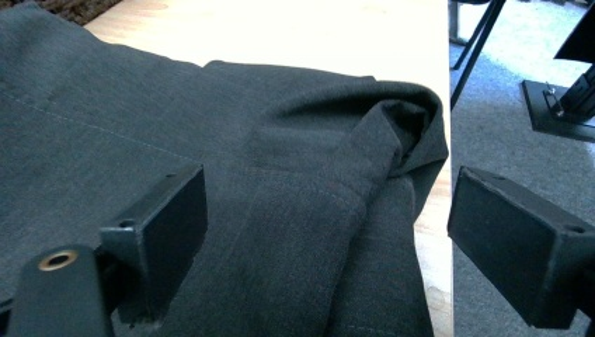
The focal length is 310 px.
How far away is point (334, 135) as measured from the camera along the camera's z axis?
0.12m

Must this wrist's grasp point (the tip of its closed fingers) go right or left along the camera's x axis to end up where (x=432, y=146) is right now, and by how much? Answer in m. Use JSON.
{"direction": "right", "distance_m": 0.054}

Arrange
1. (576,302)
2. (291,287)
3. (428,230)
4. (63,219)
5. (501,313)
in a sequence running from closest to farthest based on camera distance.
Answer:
1. (576,302)
2. (291,287)
3. (63,219)
4. (428,230)
5. (501,313)

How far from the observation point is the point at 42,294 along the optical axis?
49 mm

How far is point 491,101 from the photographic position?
1212mm

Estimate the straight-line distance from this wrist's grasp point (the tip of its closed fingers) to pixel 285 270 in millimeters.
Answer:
30

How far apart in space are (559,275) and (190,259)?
0.279 feet

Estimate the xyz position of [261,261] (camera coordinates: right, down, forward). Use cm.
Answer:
(-1.2, 3.2, 10.5)

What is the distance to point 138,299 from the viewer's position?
64 millimetres

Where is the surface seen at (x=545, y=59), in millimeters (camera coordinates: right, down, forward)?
(1172, -516, 1422)

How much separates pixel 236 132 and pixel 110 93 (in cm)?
6.7

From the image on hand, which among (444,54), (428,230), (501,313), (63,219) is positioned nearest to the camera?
(63,219)

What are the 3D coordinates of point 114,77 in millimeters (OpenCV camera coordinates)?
(-92, -46, 153)

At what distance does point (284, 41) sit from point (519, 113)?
50.16 inches

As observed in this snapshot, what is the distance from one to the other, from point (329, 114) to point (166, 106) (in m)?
0.08

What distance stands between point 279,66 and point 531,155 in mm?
1198

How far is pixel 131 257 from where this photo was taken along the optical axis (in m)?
0.06

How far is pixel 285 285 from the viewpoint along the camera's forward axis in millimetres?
98

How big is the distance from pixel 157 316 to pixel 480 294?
89.6 cm

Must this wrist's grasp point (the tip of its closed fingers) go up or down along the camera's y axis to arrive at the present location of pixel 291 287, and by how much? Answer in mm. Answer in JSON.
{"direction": "down", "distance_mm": 29}

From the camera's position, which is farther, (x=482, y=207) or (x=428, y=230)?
(x=428, y=230)

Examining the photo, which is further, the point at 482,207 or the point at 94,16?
the point at 94,16

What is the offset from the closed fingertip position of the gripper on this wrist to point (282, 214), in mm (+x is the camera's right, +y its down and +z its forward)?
(-14, 8, 0)

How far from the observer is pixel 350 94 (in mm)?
132

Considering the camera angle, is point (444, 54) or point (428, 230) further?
point (444, 54)

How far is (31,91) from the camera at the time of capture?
5.48 inches

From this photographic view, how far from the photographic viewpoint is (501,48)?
1468mm
